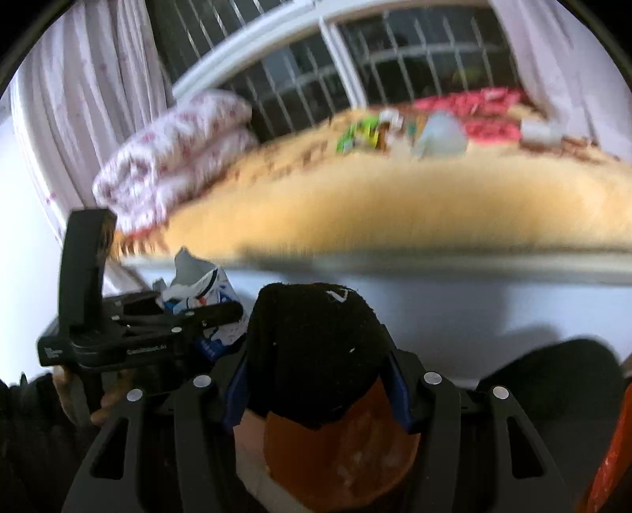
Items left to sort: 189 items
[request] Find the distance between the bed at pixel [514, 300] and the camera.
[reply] 0.216 meters, roughly.
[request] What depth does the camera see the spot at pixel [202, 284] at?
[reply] The spot at pixel [202, 284] sits about 0.168 meters away.
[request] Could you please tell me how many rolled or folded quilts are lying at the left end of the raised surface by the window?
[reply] There is one quilt there.
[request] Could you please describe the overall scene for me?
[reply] The photo shows a room with a barred, white-framed window and pale curtains above a raised surface covered in soft bedding. In the foreground, a black gripper holds a dark piece of fabric, with an orange-brown object below it and a second black device to the left.
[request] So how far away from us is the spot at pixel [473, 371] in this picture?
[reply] The depth is 0.361 meters.
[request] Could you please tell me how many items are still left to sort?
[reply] There are 189 items left to sort.
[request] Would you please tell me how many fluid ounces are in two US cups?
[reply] 16 US fluid ounces.
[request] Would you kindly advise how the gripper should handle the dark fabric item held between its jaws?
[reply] Please keep a gentle but steady grip on it, since soft fabric can slip or bunch up, and lower it slowly before letting go.
